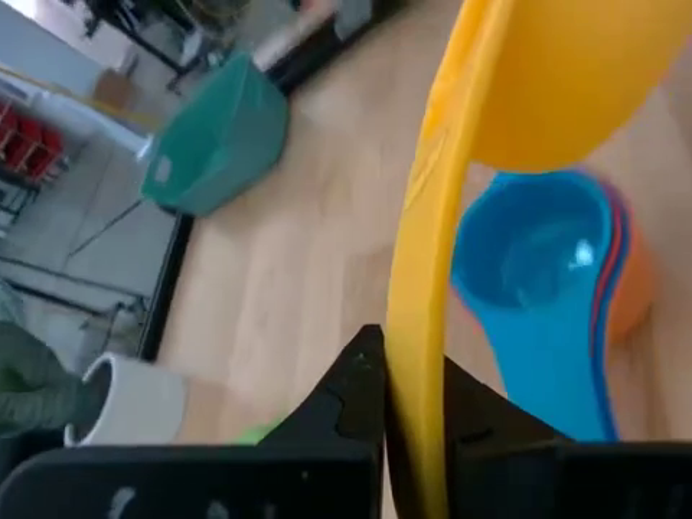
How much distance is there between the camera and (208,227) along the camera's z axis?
0.617 m

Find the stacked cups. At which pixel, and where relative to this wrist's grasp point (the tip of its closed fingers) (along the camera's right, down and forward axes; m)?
(535, 289), offset (0.082, -0.006, 0.119)

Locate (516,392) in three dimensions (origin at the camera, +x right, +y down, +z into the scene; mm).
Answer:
(67, 52, 182)

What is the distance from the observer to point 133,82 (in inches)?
172.12

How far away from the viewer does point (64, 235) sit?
424.1 centimetres

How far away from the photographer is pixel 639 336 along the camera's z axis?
0.207 metres

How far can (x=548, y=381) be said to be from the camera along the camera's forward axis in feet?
0.576

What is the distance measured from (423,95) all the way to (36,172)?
189.39 inches

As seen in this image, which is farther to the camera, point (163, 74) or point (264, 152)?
point (163, 74)

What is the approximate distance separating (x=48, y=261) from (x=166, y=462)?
4.838m

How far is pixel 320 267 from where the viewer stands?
1.316ft

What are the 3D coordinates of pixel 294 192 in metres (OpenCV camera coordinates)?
(-0.053, -0.070, 0.487)

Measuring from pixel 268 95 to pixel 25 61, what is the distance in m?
4.840

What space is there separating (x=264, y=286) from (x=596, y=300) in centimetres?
32.9

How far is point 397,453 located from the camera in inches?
2.75

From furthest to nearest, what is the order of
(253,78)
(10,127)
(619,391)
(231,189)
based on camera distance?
1. (10,127)
2. (231,189)
3. (253,78)
4. (619,391)

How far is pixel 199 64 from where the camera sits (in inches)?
149.76

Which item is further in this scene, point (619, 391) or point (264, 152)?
point (264, 152)
